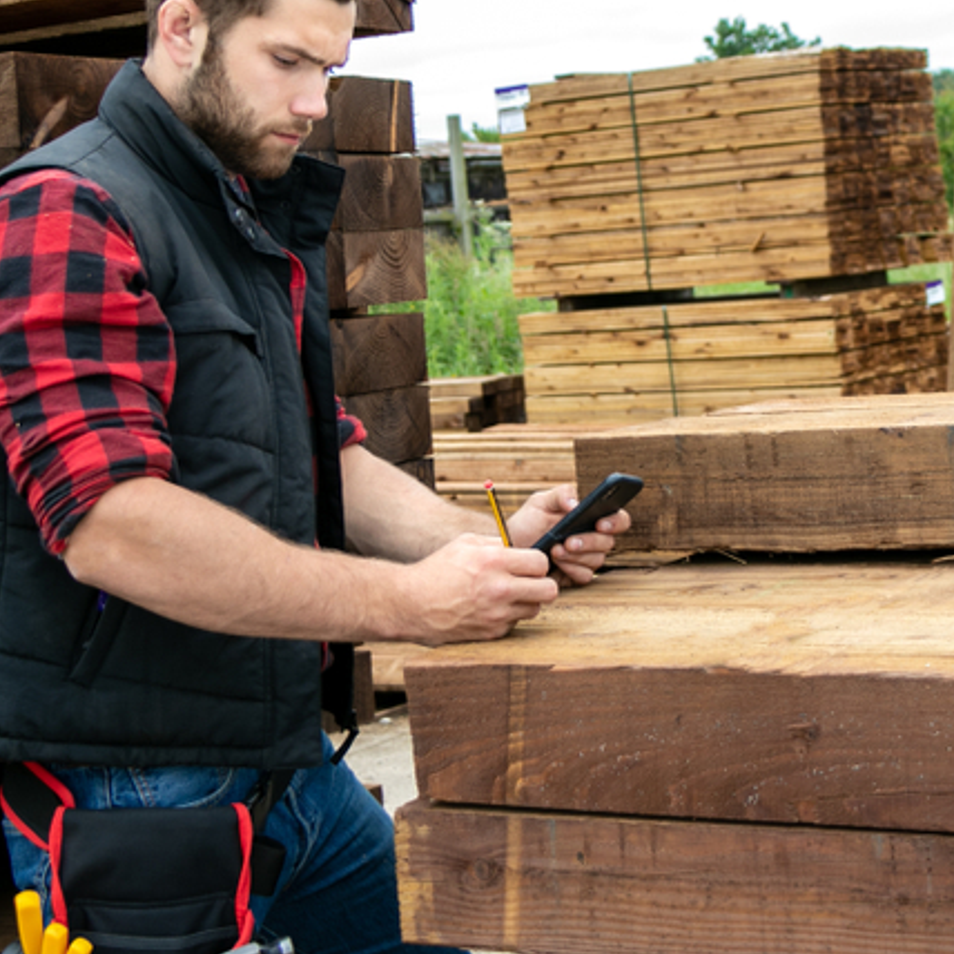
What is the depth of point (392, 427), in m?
3.72
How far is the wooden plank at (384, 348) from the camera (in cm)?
367.2
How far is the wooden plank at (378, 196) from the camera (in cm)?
368.6
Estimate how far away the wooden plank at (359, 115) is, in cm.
363.3
